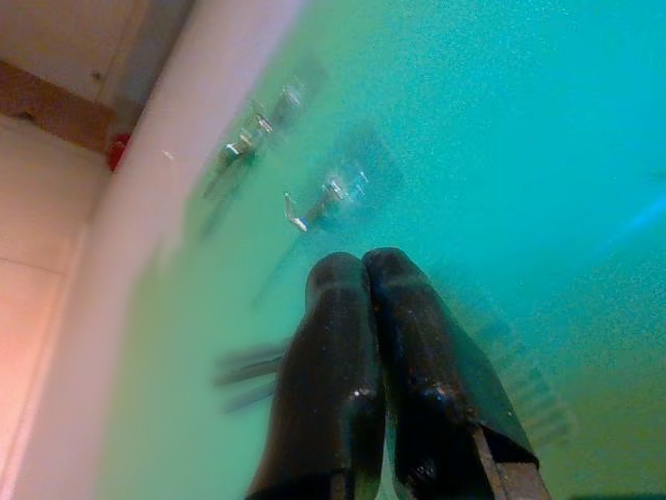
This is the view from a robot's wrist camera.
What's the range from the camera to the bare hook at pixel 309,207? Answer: Maybe 19.2cm.
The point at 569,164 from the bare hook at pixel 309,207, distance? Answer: I'd say 11.4cm.
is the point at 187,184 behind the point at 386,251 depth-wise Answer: yep
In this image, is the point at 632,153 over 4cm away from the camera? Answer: yep
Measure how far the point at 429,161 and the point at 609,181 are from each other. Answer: Close to 5.7cm.
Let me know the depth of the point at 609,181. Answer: It's 9.2cm away.
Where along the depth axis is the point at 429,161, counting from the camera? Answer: 13.9cm from the camera.
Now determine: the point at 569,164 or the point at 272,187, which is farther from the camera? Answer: I think the point at 272,187.
